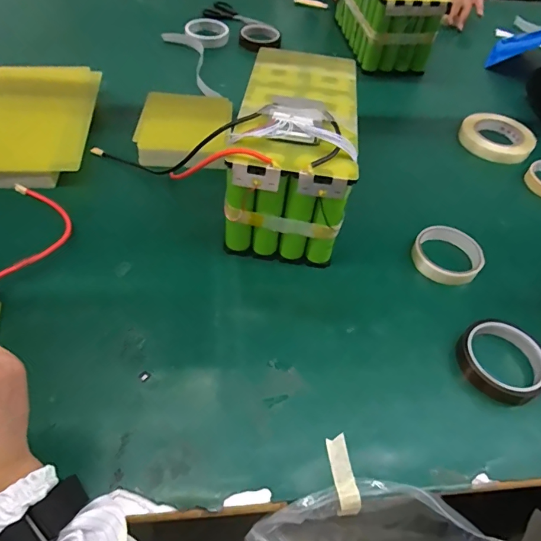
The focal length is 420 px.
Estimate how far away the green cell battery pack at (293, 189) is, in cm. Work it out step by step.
Endpoints: (310, 53), (282, 259)
Physical size ≈ 28.5 cm
Size in pixels = √((310 - 282)² + (259 - 53)²) = 208 px
Depth = focal length · physical size / size in pixels = 420 · 28.5 / 208 = 57.5 cm
